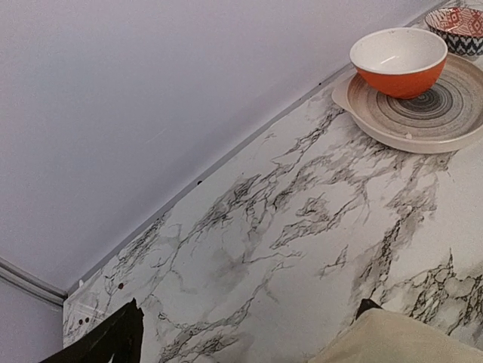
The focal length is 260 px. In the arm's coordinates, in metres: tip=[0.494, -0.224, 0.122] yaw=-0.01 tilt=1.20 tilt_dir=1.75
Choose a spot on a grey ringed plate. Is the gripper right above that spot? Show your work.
Grey ringed plate: pixel (434, 122)
Going straight down, the gripper lands at: (315, 340)
Error right in the picture ≈ 0.171 m
Error up in the picture ≈ 0.168 m
Picture right, in the arm's axes = (cos(yaw), sin(yaw)) = (cos(-0.01), sin(-0.01)) = (1.000, -0.010)
Picture up, in the arm's axes = (-sin(yaw), cos(yaw)) = (0.010, 1.000)
Move = error right × picture right + error up × picture up = 0.171 × (1.000, -0.010) + 0.168 × (0.010, 1.000) = (0.173, 0.166) m
Goal = tip + move = (0.494, -0.224) + (0.173, 0.166) = (0.667, -0.058) m
Length of the move = √(0.173² + 0.166²) = 0.240 m
Lined up (within 0.02 m)? 0.240 ≥ 0.02, so no
